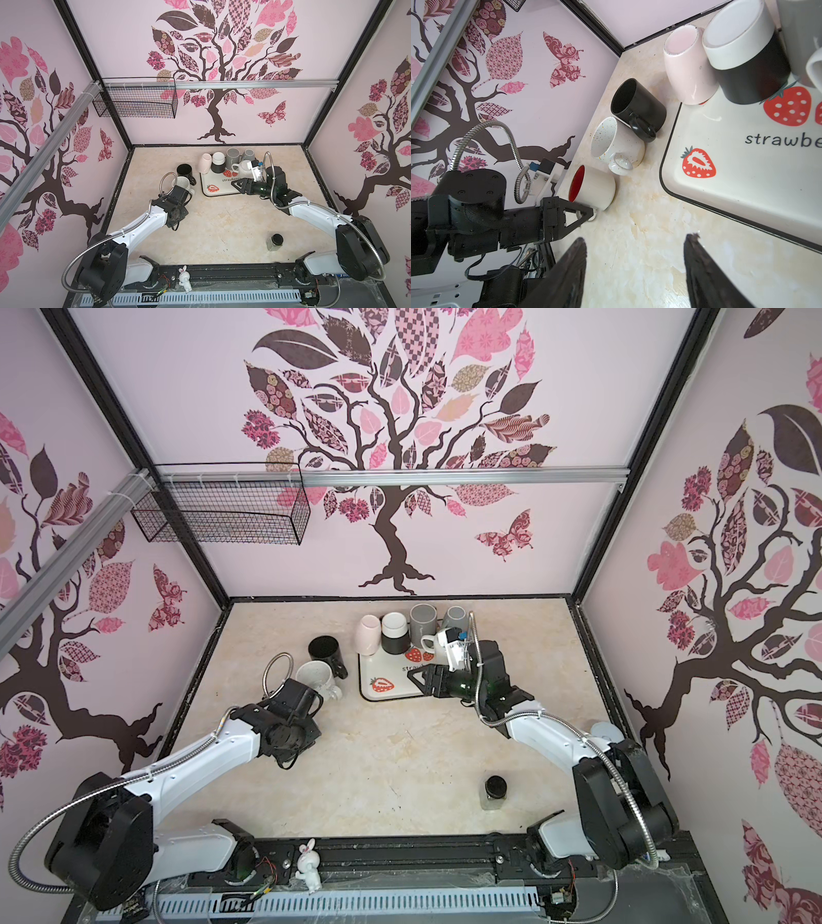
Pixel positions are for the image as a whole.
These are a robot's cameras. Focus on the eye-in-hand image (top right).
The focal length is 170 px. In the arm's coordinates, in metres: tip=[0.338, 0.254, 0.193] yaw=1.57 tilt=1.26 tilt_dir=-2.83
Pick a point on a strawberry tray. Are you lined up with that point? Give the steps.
Strawberry tray: pixel (687, 192)
Going straight down, the gripper lands at: (741, 267)
Gap right in the image ≈ -0.042 m
Gap up in the image ≈ 0.097 m
Image right, in the arm's axes = (cos(yaw), sin(yaw)) = (cos(1.57), sin(1.57)) = (0.001, 1.000)
Image up, in the arm's axes = (-sin(yaw), cos(yaw)) = (-1.000, 0.001)
Move = gap right * image right + gap up * image up = -0.042 * (0.001, 1.000) + 0.097 * (-1.000, 0.001) = (-0.097, -0.042) m
Goal = tip + move = (0.338, 0.254) + (-0.097, -0.042) = (0.241, 0.212) m
Length of the move = sqrt((-0.097)^2 + (-0.042)^2) = 0.106 m
Lined up (within 0.02 m)? 0.106 >= 0.02, so no
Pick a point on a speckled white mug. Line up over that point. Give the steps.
Speckled white mug: pixel (615, 144)
Going straight down, the gripper lands at: (741, 267)
Gap right in the image ≈ -0.124 m
Gap up in the image ≈ 0.186 m
Image right, in the arm's axes = (cos(yaw), sin(yaw)) = (cos(1.57), sin(1.57)) = (0.001, 1.000)
Image up, in the arm's axes = (-sin(yaw), cos(yaw)) = (-1.000, 0.001)
Move = gap right * image right + gap up * image up = -0.124 * (0.001, 1.000) + 0.186 * (-1.000, 0.001) = (-0.186, -0.124) m
Goal = tip + move = (0.338, 0.254) + (-0.186, -0.124) = (0.152, 0.130) m
Length of the move = sqrt((-0.186)^2 + (-0.124)^2) = 0.224 m
Lined up before moving (within 0.02 m)? 0.224 >= 0.02, so no
